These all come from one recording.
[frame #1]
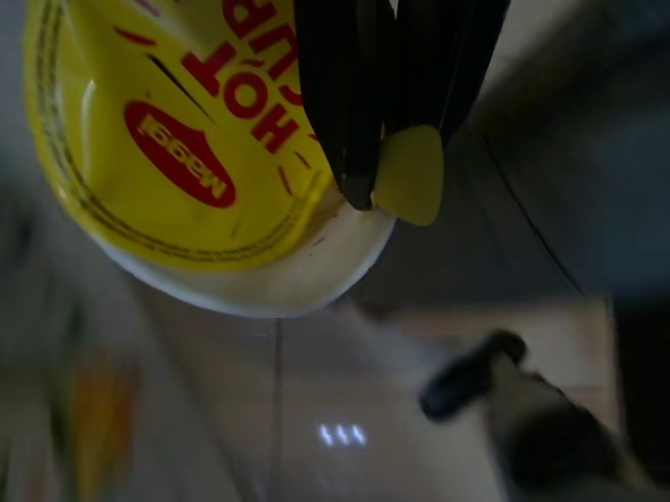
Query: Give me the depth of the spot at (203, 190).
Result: ~10.4 centimetres
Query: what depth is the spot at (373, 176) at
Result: ~7.9 centimetres
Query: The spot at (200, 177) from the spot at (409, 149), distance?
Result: ~5.5 centimetres
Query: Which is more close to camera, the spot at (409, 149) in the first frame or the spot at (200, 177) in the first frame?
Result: the spot at (409, 149) in the first frame
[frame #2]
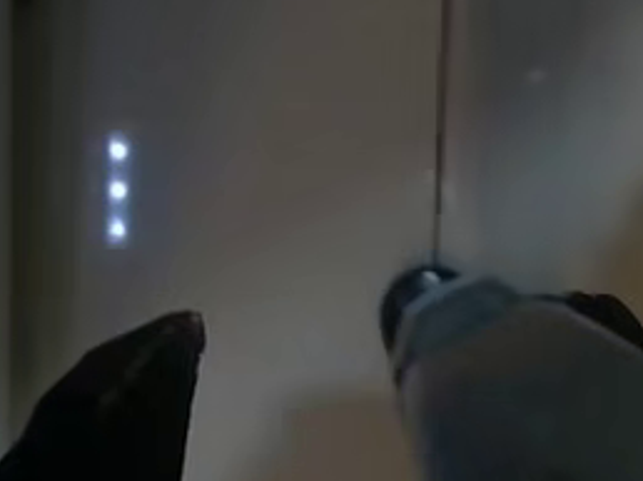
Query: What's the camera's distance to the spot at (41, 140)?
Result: ~60.3 centimetres
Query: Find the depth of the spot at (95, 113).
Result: ~60.5 centimetres
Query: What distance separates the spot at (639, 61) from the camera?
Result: ~62.0 centimetres
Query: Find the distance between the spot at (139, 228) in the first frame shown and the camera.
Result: ~9.4 centimetres
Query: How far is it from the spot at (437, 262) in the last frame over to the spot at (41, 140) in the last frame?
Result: ~24.9 centimetres
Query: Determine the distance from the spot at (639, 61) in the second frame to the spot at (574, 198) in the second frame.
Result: ~9.7 centimetres
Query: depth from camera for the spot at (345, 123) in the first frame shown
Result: ~7.0 centimetres
